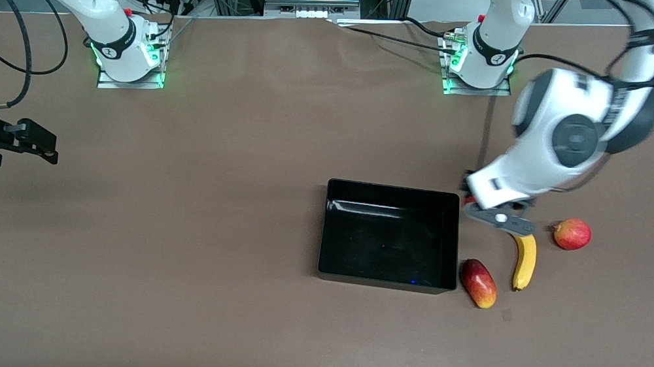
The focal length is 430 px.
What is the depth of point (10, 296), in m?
1.06
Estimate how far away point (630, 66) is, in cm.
62.2
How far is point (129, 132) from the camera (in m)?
1.21
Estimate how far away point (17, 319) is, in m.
1.04
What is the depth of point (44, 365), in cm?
100.3
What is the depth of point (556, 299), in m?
1.06
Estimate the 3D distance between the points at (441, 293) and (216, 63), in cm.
92.3
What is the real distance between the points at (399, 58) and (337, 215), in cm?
54.4
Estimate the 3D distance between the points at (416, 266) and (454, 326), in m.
0.17
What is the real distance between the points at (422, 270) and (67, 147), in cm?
102.6
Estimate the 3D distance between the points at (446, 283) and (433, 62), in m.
0.69
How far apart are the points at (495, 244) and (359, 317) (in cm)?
40.6
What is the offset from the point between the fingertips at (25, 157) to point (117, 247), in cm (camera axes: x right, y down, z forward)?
-3.4, 15.6, 42.0
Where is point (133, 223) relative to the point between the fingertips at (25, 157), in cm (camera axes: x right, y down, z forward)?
-0.1, 9.4, 44.0
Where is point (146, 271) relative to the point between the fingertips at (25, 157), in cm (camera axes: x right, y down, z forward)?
4.8, 21.7, 39.9
